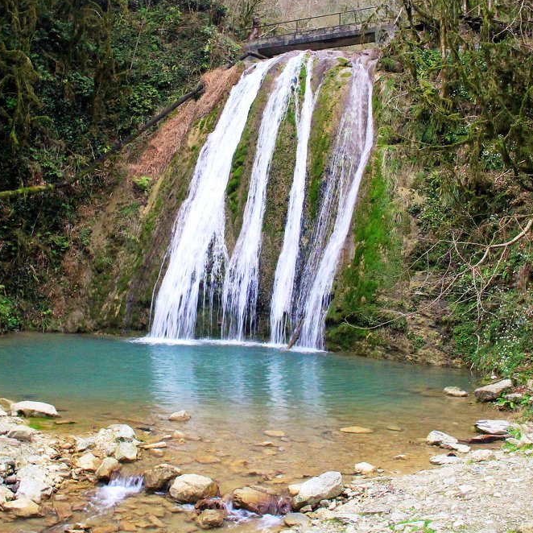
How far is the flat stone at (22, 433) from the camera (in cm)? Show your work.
Edges: (9, 429), (33, 437)
Real size ≈ 21.3 cm
Apparent size = √((33 − 9)² + (437 − 429)²) = 25 px
Focal length ≈ 660 px
Distance = focal length × real size / apparent size = 660 × 21.3 / 25 = 562.3 cm
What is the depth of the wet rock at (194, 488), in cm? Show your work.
Edges: (168, 489), (219, 489)
Real size ≈ 34.8 cm
Apparent size = 219 − 168 = 51 px
Distance = focal length × real size / apparent size = 660 × 34.8 / 51 = 450.4 cm
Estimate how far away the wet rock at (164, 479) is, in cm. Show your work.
Edges: (143, 473), (182, 473)
Real size ≈ 27.8 cm
Apparent size = 182 − 143 = 39 px
Distance = focal length × real size / apparent size = 660 × 27.8 / 39 = 470.5 cm
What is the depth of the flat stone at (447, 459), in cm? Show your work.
Edges: (429, 461), (459, 458)
Real size ≈ 23.9 cm
Apparent size = √((459 − 429)² + (461 − 458)²) = 30 px
Distance = focal length × real size / apparent size = 660 × 23.9 / 30 = 525.8 cm
